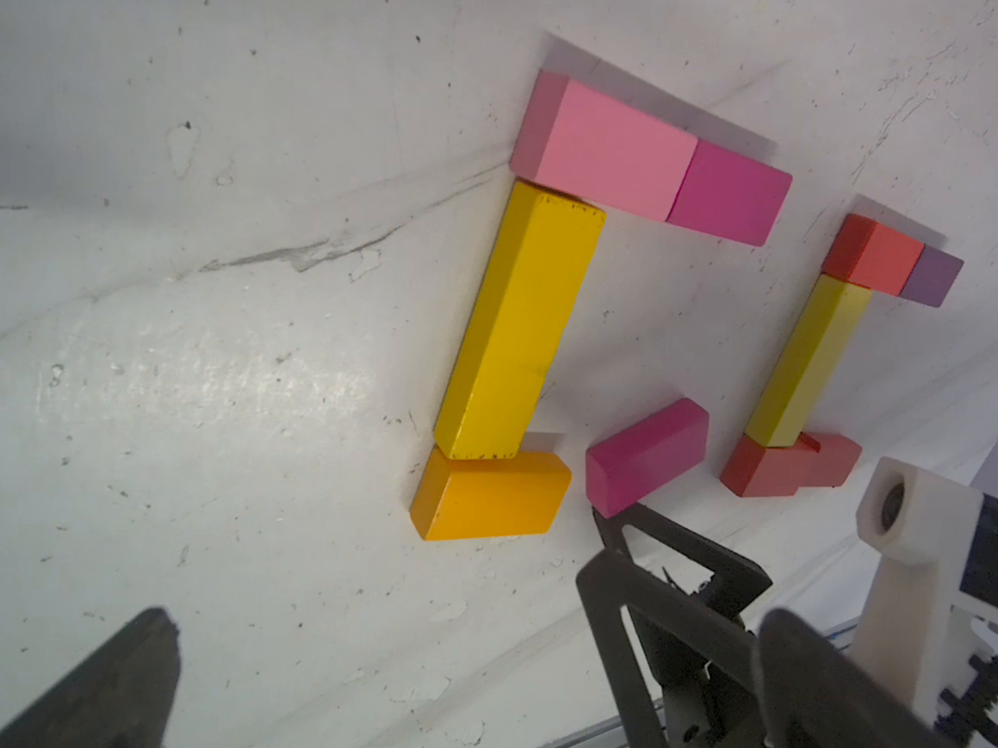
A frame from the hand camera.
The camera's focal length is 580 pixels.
Break down the path from the hand to the light pink block at x=608, y=154 into its three gripper-frame parts.
A: left by 4 cm; up by 5 cm; forward by 12 cm
B: right by 4 cm; down by 5 cm; forward by 12 cm
C: left by 4 cm; down by 5 cm; forward by 12 cm
D: right by 4 cm; up by 5 cm; forward by 12 cm
Answer:
D
What's the approach-axis offset to the loose magenta block at x=643, y=452 from the fingertips?
A: 8 cm
B: 14 cm
C: 4 cm
D: 3 cm
Answer:
B
I'm aiming for the loose magenta block at x=643, y=452: left or right from here?
A: left
B: right
Answer:
B
How far are the tips of the gripper jaws from the orange block at x=492, y=494?
A: 12 cm
B: 19 cm
Answer:
A
